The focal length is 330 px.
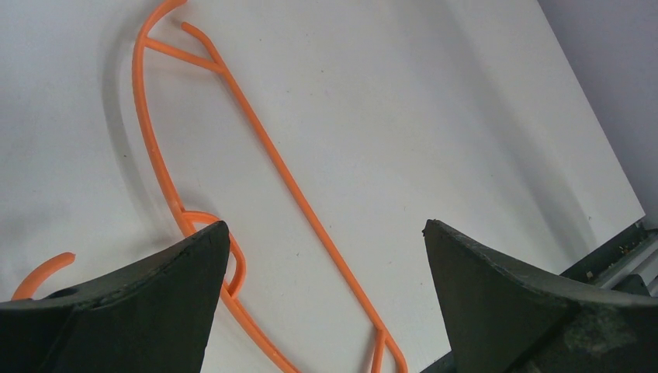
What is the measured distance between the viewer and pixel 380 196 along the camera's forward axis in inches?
12.21

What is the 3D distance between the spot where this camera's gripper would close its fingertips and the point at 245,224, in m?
0.112

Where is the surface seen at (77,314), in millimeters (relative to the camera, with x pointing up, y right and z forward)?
(-23, -45, 59)

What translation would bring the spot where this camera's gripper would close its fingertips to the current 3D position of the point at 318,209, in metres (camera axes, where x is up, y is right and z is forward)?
(0.000, -0.008, 0.126)

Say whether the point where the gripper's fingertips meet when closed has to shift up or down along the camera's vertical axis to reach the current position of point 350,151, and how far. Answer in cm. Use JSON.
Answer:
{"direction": "up", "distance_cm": 5.1}

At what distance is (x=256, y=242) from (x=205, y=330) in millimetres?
125

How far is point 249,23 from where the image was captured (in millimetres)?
303

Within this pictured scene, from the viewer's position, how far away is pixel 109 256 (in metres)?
0.198

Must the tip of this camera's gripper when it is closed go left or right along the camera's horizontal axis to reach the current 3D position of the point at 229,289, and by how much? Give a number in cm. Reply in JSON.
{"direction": "left", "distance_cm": 6.3}

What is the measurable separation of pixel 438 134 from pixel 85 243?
0.338 m

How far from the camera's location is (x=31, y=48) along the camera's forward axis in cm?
21.4

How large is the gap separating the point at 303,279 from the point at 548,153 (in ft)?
1.402

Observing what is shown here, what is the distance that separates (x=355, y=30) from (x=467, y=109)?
0.562ft

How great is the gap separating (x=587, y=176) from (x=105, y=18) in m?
0.636

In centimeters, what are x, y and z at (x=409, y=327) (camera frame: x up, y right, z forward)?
(-11.8, 6.7, 28.1)

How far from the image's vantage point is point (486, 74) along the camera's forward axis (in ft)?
1.542

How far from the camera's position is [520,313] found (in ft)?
0.249

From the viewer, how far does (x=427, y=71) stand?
0.406 metres

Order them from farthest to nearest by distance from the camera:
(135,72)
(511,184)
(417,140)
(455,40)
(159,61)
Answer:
(455,40), (511,184), (417,140), (159,61), (135,72)

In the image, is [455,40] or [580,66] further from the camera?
[580,66]

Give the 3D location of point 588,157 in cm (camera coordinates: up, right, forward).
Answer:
(5.0, 42.1, 53.9)

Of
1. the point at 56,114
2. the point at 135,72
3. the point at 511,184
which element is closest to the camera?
the point at 56,114

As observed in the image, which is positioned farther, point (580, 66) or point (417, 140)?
point (580, 66)

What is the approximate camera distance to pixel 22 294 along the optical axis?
15.9 cm

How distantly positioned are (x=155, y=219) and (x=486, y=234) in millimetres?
323

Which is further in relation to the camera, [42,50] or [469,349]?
[42,50]

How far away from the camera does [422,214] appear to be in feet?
1.076
